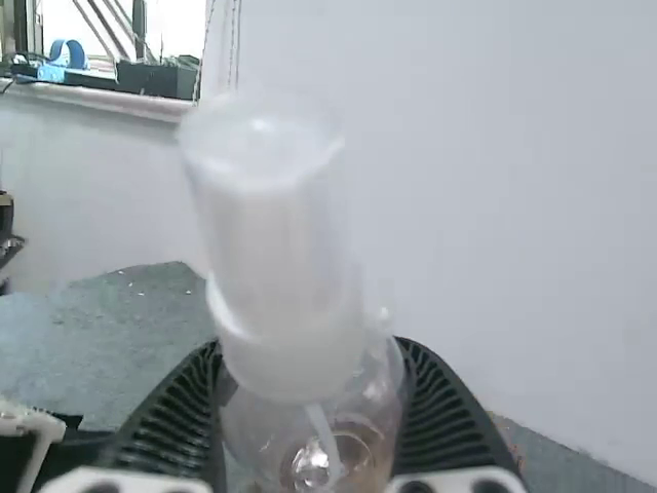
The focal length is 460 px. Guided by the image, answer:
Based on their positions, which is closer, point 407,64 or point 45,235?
point 407,64

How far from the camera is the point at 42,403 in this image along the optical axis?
0.491 metres

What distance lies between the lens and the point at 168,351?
2.015ft

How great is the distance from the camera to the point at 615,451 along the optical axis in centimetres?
52.3

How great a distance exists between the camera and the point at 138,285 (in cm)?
78.5

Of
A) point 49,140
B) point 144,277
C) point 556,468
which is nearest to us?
point 556,468

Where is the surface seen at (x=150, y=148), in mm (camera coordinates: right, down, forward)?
(-377, -199, 933)

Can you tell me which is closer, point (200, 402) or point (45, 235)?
point (200, 402)

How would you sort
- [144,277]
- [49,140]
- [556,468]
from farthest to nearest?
[49,140] → [144,277] → [556,468]

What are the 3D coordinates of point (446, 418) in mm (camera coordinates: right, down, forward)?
(21, 34, 92)

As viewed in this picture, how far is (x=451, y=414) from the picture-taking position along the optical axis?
0.302 feet

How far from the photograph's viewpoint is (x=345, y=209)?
0.676m

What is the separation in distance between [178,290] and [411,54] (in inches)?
20.57

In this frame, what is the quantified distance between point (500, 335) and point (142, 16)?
3.865 feet

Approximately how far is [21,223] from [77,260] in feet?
1.092

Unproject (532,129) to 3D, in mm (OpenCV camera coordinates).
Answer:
(216, -131, 517)

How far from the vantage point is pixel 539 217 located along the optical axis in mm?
527

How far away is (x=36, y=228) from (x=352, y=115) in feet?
3.686

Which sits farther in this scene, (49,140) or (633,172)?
(49,140)

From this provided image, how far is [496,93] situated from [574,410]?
380mm

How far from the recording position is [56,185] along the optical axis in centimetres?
120.0

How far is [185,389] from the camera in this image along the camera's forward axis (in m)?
0.099

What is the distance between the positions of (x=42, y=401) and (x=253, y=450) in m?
0.505
